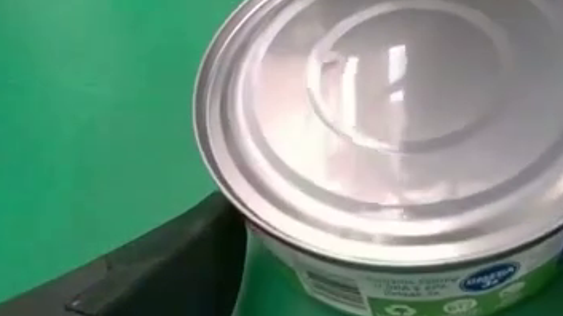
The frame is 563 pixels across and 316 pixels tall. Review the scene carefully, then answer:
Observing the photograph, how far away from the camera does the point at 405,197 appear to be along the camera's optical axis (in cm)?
7.7

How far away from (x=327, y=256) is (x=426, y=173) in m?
0.019

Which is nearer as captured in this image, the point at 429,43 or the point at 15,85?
the point at 429,43

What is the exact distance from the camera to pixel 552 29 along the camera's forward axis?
82 millimetres

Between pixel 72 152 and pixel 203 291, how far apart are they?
7.0 centimetres

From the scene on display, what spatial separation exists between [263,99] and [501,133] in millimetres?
40

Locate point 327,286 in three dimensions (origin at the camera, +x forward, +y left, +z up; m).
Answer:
(0.089, -0.008, -0.022)

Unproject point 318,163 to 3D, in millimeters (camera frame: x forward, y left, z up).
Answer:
(83, -6, -1)

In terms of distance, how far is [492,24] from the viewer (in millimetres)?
86

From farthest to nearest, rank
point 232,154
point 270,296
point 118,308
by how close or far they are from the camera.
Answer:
point 270,296 → point 232,154 → point 118,308

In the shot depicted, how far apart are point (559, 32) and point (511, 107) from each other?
1.7cm

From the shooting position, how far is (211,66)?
0.098 m

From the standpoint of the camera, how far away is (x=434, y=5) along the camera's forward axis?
92 millimetres

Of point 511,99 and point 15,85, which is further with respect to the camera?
point 15,85

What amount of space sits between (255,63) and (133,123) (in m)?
0.058

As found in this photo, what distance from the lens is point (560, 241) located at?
75 mm

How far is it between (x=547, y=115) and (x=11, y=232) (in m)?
0.121

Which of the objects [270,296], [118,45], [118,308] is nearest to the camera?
[118,308]

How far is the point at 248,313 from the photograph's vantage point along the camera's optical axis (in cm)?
10.9

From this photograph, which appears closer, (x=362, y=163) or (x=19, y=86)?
(x=362, y=163)

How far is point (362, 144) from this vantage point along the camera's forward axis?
83mm

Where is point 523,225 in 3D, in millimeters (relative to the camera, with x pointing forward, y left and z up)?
(71, -35, -10)

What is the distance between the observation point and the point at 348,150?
8.3cm
